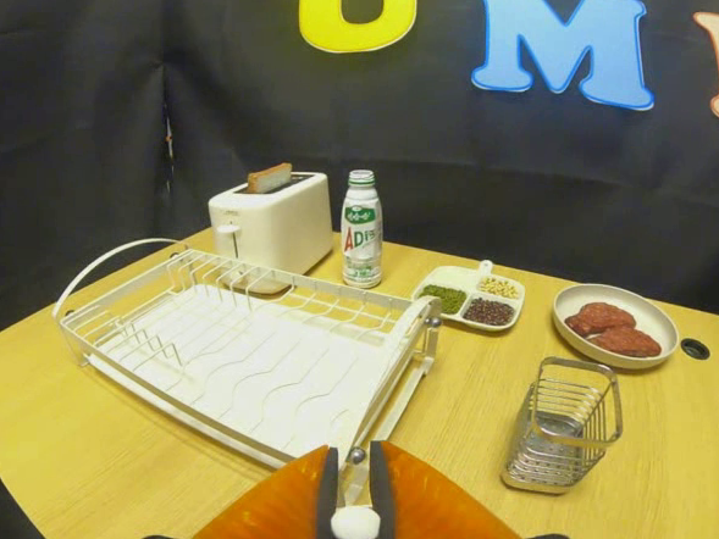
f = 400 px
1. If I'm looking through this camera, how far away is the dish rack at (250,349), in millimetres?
Its depth is about 452 mm.
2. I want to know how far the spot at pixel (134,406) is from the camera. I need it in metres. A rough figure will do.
I'd estimate 0.37 m.
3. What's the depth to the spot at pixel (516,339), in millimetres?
That's 491 mm.
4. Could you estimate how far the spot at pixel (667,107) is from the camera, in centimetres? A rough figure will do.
51 cm.
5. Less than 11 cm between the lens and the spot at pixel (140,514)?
No.
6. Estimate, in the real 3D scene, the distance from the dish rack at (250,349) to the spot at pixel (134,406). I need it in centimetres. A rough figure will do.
They're about 16 cm apart.
